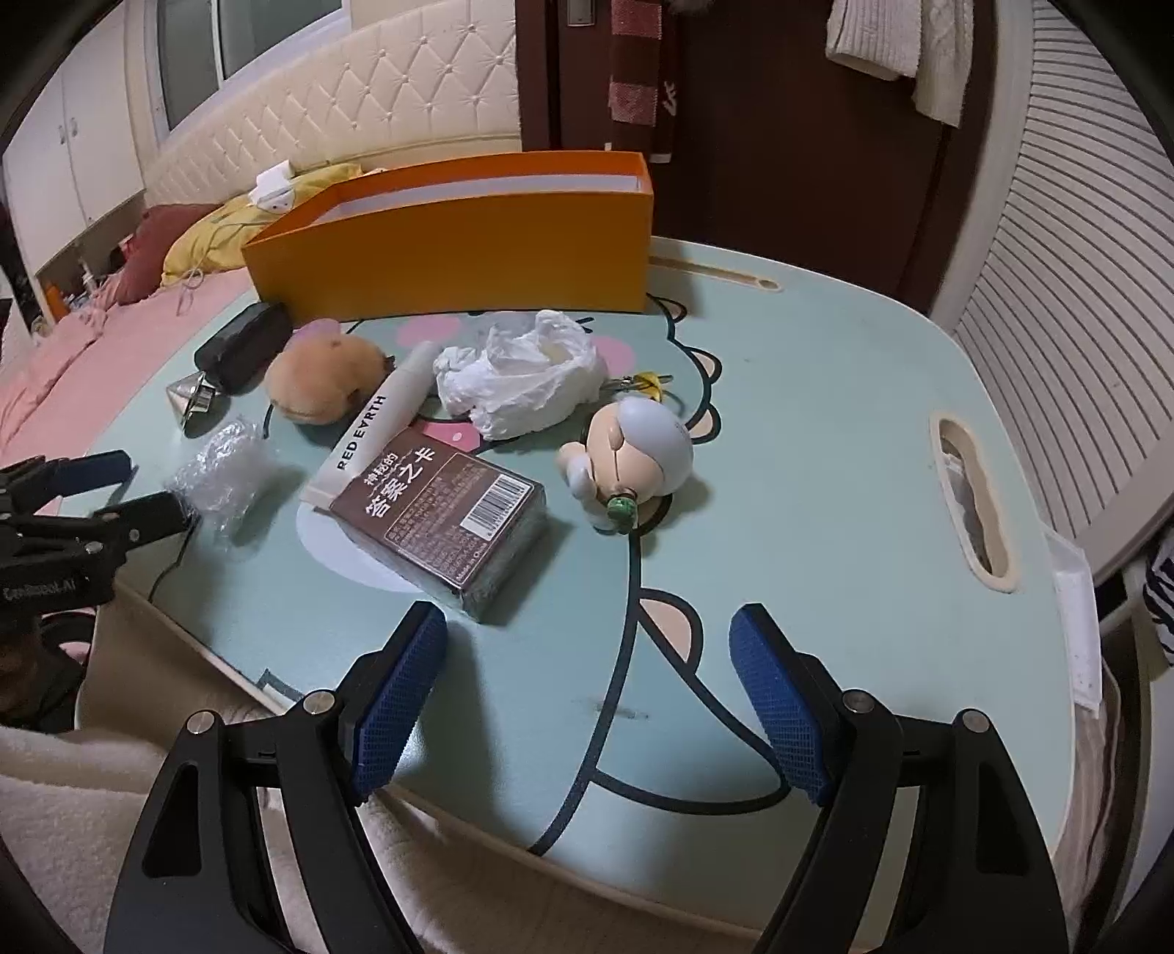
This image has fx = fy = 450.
Input: the small figurine at [637, 455] how wide
Output: 37 mm.
Input: How far is it from the orange box at [515, 230] over to the small figurine at [637, 455]?
Output: 137 mm.
Input: Which one's nearer, the brown card box at [450, 521] or the white tube?
Output: The brown card box.
Input: What's the distance from my viewpoint to the plush toy at [323, 372]?
Output: 153 mm.
